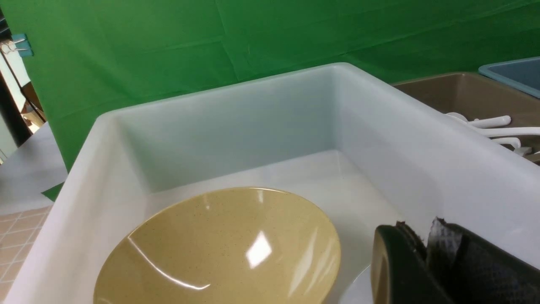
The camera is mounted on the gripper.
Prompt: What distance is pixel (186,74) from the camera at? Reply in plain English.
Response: From the viewpoint of this photo, pixel (186,74) is 63.0 cm away.

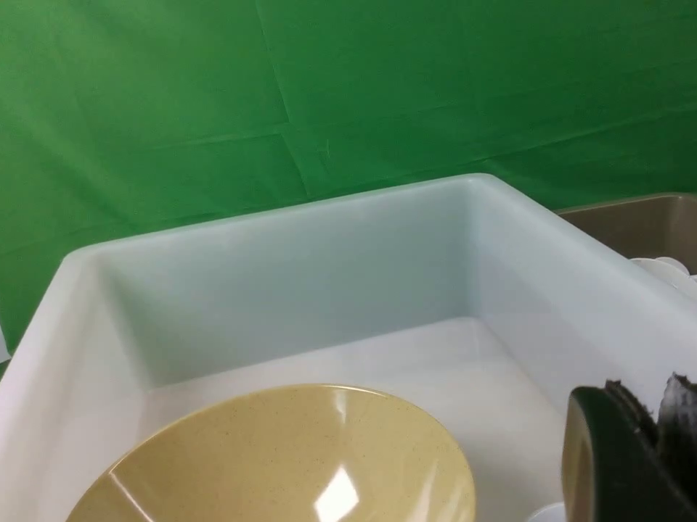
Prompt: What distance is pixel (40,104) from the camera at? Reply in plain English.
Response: From the viewpoint of this photo, pixel (40,104) is 60.3 cm away.

